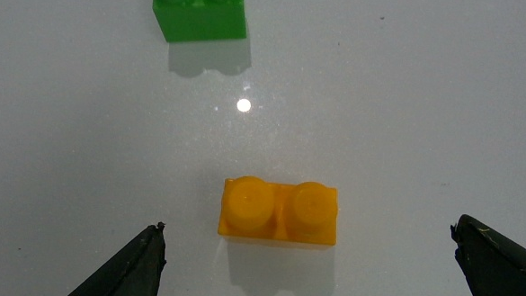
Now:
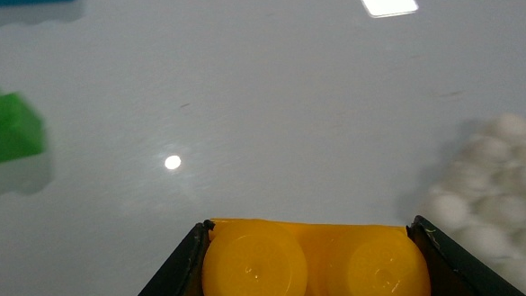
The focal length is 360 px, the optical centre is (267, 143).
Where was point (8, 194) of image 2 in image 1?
[220, 72]
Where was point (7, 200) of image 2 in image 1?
[219, 77]
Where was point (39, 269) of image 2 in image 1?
[249, 143]
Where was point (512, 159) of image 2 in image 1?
out of view
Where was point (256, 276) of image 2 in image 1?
moved
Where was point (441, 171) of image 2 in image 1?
out of view
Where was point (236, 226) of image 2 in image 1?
moved
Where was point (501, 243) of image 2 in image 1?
out of view
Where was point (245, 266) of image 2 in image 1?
moved
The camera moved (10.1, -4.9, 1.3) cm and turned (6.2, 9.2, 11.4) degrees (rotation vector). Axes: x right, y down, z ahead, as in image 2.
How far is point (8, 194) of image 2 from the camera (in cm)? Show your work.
Same point in image 1: (220, 72)
Lens distortion: small
Without the rotation = (220, 72) rotated by (-6.2, -9.2, -11.4) degrees = (151, 126)
Shift in x = 151 - 8 = 143 px
Pixels from centre = 151 - 267 = -116 px
Depth = (focal length · move right - pixels from centre · move ahead) / shift = (360 · 10.1 - (-116) · 1.3) / 143 = (3636 - (-150.8)) / 143 = 3786.8 / 143 = 26.5 cm
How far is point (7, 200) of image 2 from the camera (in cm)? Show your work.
Same point in image 1: (219, 77)
Lens distortion: small
Without the rotation = (219, 77) rotated by (-6.2, -9.2, -11.4) degrees = (151, 132)
Shift in x = 151 - 7 = 144 px
Pixels from centre = 151 - 267 = -116 px
Depth = (focal length · move right - pixels from centre · move ahead) / shift = (360 · 10.1 - (-116) · 1.3) / 144 = (3636 - (-150.8)) / 144 = 3786.8 / 144 = 26.3 cm
